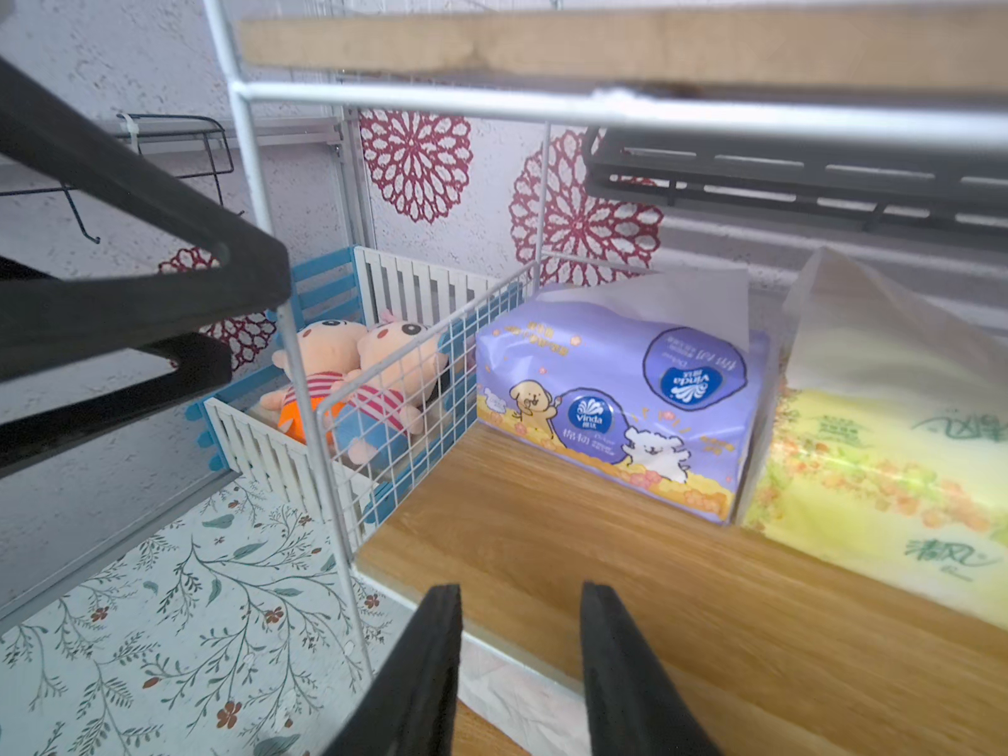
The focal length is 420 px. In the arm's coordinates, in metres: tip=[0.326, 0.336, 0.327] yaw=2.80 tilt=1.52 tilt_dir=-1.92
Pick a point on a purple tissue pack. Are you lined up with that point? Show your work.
Purple tissue pack: pixel (635, 397)
Going straight down, the gripper lands at: (518, 745)
Error right in the image ~ 0.051 m
Error up in the image ~ 0.103 m
Image right, in the arm's axes = (cos(yaw), sin(yaw)) = (cos(2.80), sin(2.80)) = (-0.942, 0.335)
Image up, in the arm's axes = (-sin(yaw), cos(yaw)) = (-0.335, -0.942)
Move = error right * image right + error up * image up = 0.051 * (-0.942, 0.335) + 0.103 * (-0.335, -0.942) = (-0.083, -0.080) m
Goal = tip + move = (0.326, 0.336) + (-0.083, -0.080) = (0.243, 0.256) m
Distance to move = sqrt((-0.083)**2 + (-0.080)**2) = 0.115 m
Lined up (within 0.02 m)? 0.115 >= 0.02, so no
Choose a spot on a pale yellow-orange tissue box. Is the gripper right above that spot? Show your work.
Pale yellow-orange tissue box: pixel (942, 476)
Going straight down, the gripper lands at: (518, 745)
Error right in the image ~ 0.144 m
Error up in the image ~ 0.052 m
Image right, in the arm's axes = (cos(yaw), sin(yaw)) = (cos(2.80), sin(2.80)) = (-0.942, 0.335)
Image up, in the arm's axes = (-sin(yaw), cos(yaw)) = (-0.335, -0.942)
Move = error right * image right + error up * image up = 0.144 * (-0.942, 0.335) + 0.052 * (-0.335, -0.942) = (-0.153, -0.001) m
Goal = tip + move = (0.326, 0.336) + (-0.153, -0.001) = (0.173, 0.335) m
Distance to move = sqrt((-0.153)**2 + (-0.001)**2) = 0.153 m
Lined up (within 0.02 m)? 0.153 >= 0.02, so no
